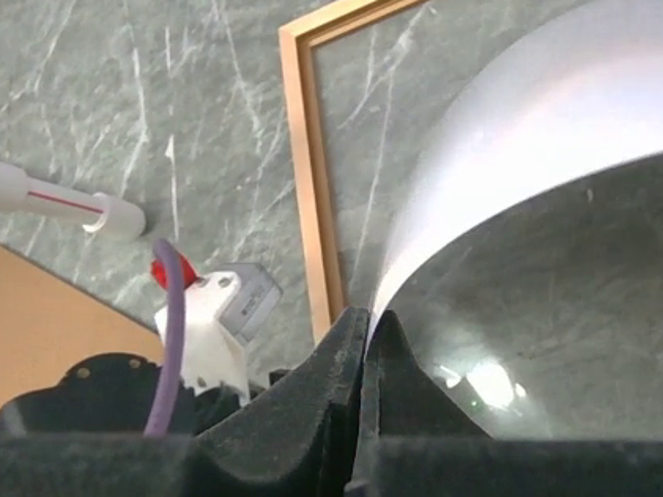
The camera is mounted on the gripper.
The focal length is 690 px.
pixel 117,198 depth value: 0.585 m
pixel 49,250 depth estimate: 0.676 m
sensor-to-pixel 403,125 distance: 0.494 m
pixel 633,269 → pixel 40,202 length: 0.413 m
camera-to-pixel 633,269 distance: 0.393 m
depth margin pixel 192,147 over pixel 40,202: 0.085 m
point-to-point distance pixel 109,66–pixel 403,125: 0.338 m
